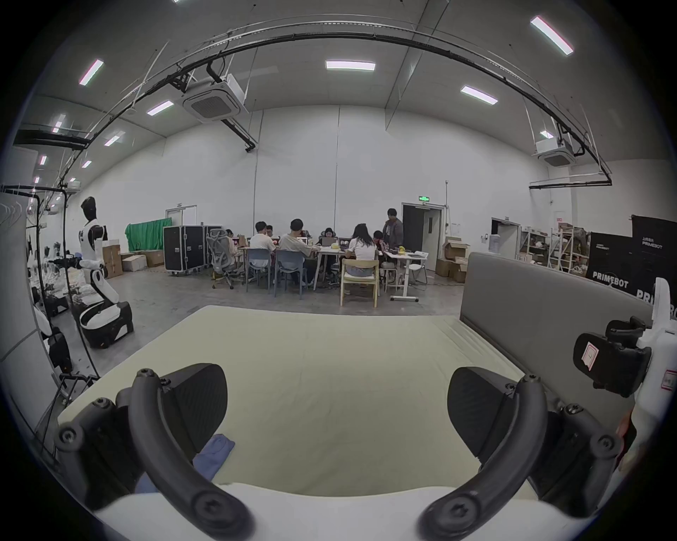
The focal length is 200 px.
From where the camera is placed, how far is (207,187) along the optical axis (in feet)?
18.513

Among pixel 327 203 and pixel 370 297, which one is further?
pixel 327 203

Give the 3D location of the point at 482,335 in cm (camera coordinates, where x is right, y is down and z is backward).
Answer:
(92.1, 41.1, -103.1)

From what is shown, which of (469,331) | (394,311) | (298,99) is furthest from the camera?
(298,99)

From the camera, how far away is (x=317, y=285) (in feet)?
13.599

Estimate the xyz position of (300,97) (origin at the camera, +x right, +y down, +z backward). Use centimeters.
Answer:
(-120.6, -549.4, -469.1)

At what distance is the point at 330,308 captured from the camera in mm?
2909

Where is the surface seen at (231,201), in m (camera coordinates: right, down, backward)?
(-3.529, -2.322, -5.766)

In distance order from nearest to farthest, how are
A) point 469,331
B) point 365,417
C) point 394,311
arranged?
point 365,417 < point 469,331 < point 394,311

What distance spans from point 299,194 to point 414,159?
388.6cm

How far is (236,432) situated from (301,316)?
0.962 metres

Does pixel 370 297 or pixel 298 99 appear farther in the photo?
pixel 298 99

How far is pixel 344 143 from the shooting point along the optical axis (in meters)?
5.475

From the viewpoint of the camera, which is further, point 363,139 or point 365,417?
point 363,139

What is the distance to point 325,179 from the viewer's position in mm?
5686

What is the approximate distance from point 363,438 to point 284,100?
7638 millimetres

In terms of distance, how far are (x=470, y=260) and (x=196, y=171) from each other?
8.263m

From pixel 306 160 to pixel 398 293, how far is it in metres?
4.772

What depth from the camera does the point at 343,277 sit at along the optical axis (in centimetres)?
299.9

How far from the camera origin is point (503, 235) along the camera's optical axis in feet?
22.312

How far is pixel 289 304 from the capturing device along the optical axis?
2.943m

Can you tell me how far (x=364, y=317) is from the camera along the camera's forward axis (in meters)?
1.395

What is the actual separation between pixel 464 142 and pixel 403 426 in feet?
27.351
